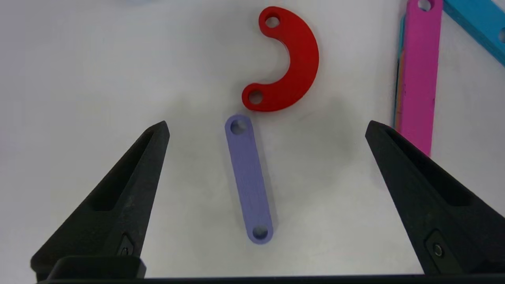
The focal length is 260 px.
How long is the short purple bar at x=248, y=181 from one end to the other? Tell me briefly.
=> Probably 87 millimeters.
Measure the long pink bar at x=416, y=74 to the short purple bar at x=248, y=181, straight line. Tell me briefly.
=> Roughly 125 millimeters.
Not the length, the width: how wide is the short purple bar at x=248, y=181? Tell me briefly.
=> Approximately 19 millimeters.
